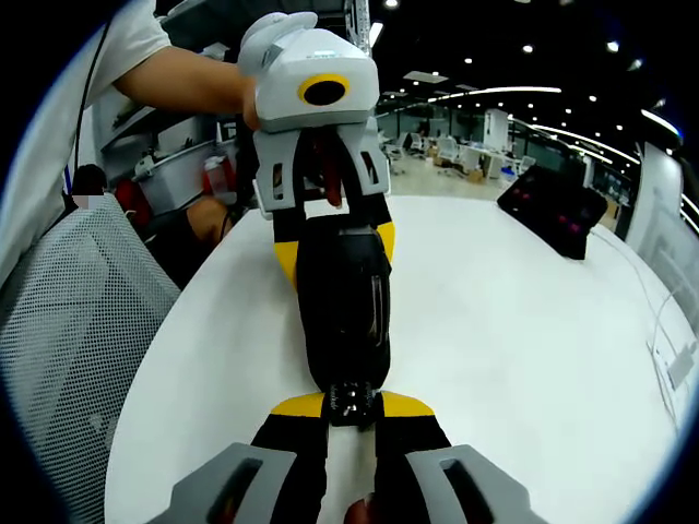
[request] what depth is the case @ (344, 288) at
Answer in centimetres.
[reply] about 11.4 cm
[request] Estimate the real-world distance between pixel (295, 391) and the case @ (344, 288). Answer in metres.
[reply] about 0.082 m
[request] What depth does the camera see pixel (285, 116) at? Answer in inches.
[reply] about 4.3 in
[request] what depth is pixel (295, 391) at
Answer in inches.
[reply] about 5.4 in
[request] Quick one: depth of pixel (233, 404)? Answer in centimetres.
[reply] about 12.6 cm
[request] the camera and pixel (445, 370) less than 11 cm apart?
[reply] no
